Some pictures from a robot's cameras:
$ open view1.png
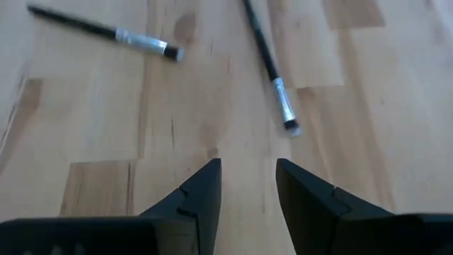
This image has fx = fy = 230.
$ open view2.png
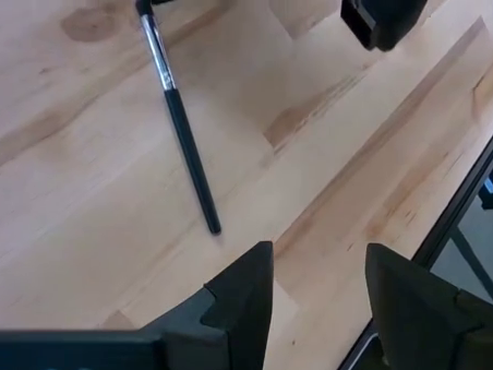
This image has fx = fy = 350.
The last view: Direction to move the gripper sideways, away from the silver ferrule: right.
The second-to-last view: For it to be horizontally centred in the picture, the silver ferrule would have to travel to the right.
